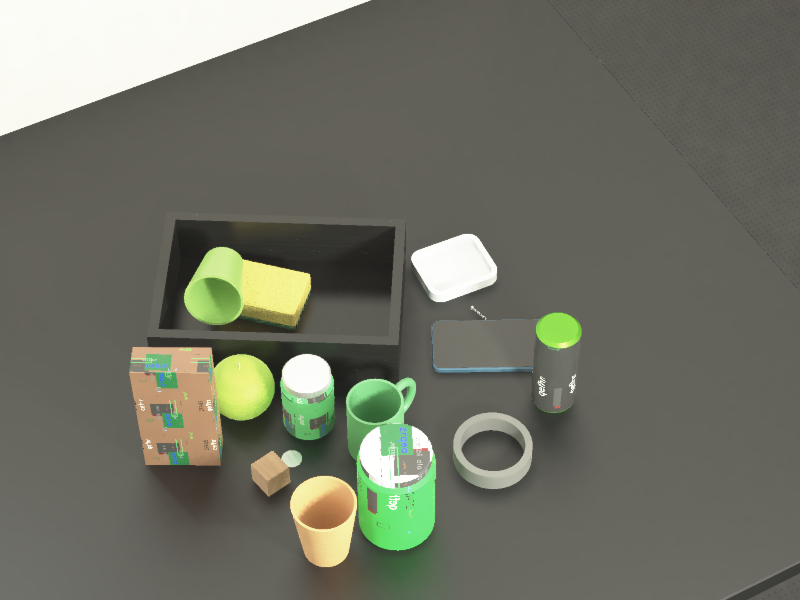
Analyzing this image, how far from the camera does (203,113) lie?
2741mm

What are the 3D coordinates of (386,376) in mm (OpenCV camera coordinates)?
(-16, 93, 2437)

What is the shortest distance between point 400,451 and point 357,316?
0.33m

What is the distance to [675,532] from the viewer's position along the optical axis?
7.573ft

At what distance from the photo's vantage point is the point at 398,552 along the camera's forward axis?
90.27 inches

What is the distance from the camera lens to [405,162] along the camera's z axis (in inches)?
105.53

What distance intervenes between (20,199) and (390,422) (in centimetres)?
65.0

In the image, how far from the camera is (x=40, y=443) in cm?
239.2

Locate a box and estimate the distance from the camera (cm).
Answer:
[176, 405], 227.9 cm

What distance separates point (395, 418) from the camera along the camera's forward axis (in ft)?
7.58

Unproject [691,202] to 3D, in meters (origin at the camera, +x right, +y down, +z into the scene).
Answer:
(0.381, -0.127, 2.632)

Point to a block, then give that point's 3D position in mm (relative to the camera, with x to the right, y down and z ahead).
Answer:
(270,473), at (-149, 200, 2324)

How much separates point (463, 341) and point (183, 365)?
15.68 inches

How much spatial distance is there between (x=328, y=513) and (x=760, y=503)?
50.1 centimetres

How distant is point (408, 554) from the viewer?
7.517 feet

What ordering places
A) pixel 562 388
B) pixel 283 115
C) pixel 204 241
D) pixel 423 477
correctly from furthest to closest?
pixel 283 115, pixel 204 241, pixel 562 388, pixel 423 477

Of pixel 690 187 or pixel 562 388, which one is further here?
pixel 690 187

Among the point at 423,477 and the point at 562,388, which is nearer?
the point at 423,477

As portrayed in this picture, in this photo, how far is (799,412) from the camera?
2.42 m
